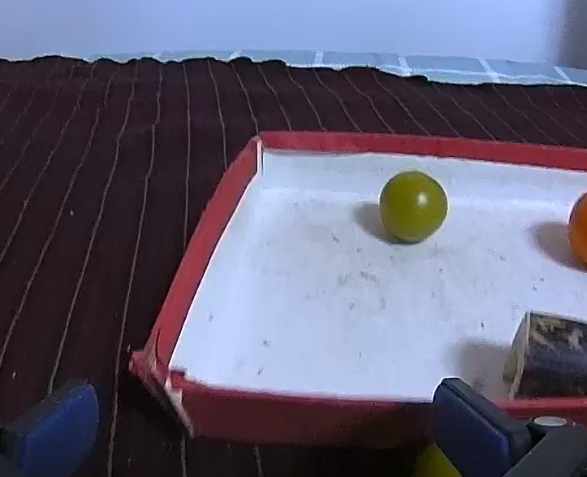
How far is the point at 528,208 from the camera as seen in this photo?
0.324 m

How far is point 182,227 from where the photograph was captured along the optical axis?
313mm

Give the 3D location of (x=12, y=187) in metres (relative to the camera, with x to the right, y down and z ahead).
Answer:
(-0.177, -0.033, 0.355)

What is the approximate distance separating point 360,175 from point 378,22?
1.937 feet

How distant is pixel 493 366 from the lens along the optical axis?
222 mm

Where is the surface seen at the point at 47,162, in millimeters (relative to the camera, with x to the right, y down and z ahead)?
(-167, -52, 388)

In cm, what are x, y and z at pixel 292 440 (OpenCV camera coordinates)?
(0.0, 6.2, 18.0)

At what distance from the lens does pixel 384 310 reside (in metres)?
0.252

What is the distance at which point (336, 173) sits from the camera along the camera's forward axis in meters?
0.332

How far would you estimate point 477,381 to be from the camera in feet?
0.706

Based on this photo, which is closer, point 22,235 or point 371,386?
point 371,386

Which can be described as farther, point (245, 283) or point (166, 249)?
point (166, 249)

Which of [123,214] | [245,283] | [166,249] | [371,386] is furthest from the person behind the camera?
[123,214]

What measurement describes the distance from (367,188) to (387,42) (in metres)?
0.592

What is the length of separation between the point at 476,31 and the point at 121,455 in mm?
802

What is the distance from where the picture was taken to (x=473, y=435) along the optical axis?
10.7 centimetres

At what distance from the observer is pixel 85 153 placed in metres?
0.399

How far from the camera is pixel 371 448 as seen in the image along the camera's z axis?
7.40 inches

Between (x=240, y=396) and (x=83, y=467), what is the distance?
63 millimetres

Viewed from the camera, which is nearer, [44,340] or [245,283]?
[44,340]

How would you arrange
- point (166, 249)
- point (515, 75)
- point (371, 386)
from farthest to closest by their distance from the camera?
point (515, 75) > point (166, 249) > point (371, 386)

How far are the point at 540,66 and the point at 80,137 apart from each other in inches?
19.19

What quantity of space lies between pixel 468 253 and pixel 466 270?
15mm
